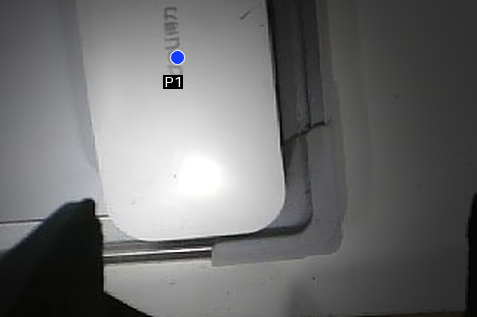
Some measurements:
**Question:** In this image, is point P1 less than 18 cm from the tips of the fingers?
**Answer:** Yes

